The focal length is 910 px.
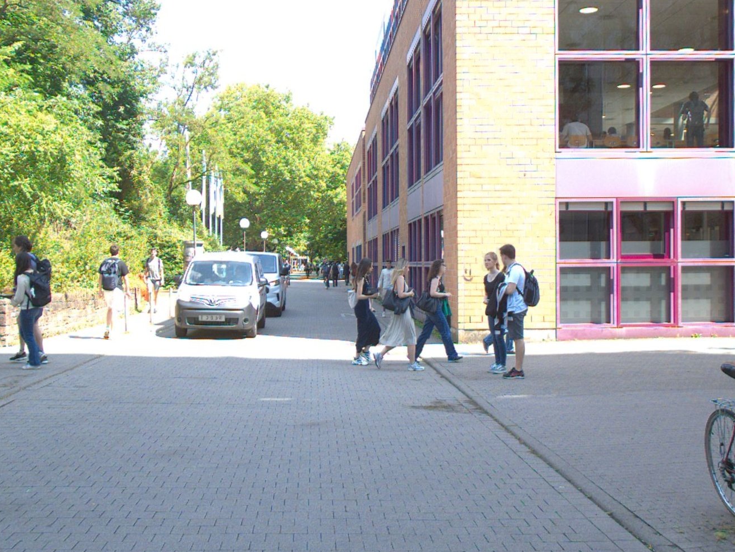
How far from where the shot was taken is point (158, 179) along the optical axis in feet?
192

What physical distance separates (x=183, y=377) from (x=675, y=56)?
11966mm

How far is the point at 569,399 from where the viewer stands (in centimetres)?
1062

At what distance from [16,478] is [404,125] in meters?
23.6

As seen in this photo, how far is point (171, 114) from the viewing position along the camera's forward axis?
48.8 m

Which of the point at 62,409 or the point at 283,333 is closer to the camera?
the point at 62,409

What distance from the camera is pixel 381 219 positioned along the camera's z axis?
130 feet

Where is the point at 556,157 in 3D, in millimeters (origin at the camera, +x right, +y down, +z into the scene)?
(3808, -2265, 18298)

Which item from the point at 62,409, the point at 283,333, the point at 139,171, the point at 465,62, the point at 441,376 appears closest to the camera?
the point at 62,409

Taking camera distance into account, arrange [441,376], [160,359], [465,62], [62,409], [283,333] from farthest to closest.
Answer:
[283,333]
[465,62]
[160,359]
[441,376]
[62,409]

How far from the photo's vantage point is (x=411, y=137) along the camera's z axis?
28027mm

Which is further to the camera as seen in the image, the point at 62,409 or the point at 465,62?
the point at 465,62

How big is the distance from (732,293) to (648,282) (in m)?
1.77

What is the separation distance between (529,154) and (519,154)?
0.21 m

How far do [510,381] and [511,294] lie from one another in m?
1.18

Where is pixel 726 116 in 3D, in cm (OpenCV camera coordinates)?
(749, -317, 1899)

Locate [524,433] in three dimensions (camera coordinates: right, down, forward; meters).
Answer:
(1.48, 1.41, 8.57)

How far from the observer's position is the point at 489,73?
18.2 meters

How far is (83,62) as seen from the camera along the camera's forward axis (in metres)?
26.9

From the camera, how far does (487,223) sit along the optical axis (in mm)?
18244

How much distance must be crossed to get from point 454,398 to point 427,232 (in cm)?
1316

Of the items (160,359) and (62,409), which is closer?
(62,409)

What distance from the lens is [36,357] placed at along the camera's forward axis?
42.8 ft
